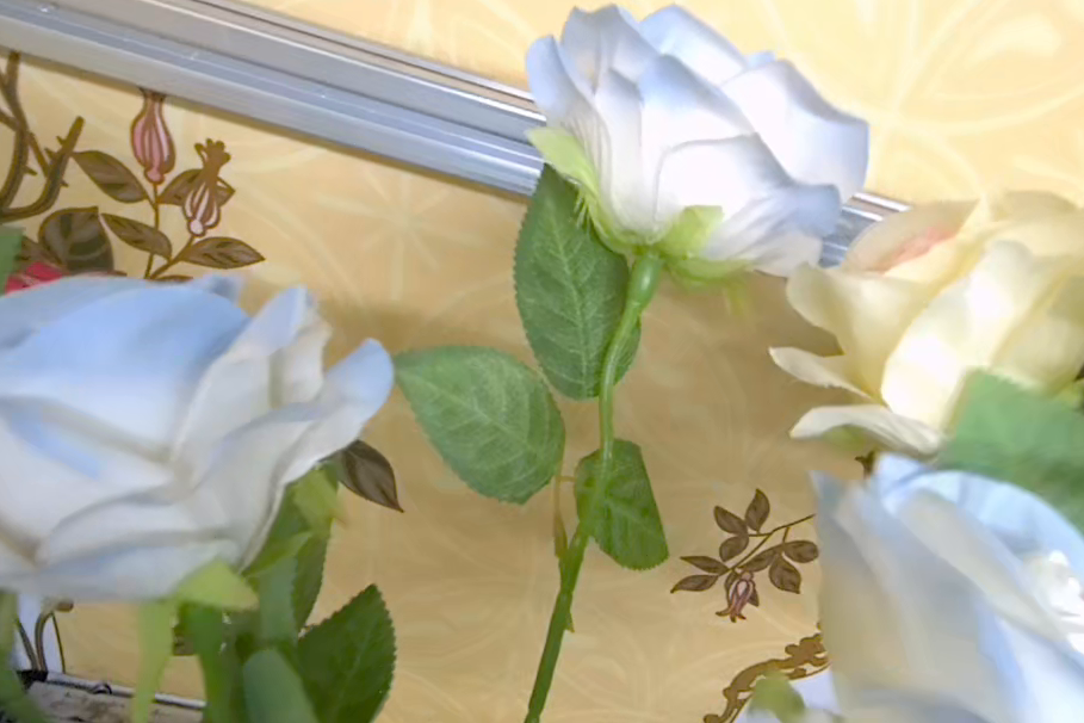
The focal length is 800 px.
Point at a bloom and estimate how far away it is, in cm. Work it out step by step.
Pixel: (87, 427)
Edge pixels: (95, 278), (95, 600)
Apparent size = 600 - 278 = 322 px
Real size: about 5.1 cm
Depth = focal length * real size / apparent size = 800 * 5.1 / 322 = 12.7 cm
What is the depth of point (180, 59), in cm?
28.6
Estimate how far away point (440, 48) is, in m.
0.31
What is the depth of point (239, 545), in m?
0.15
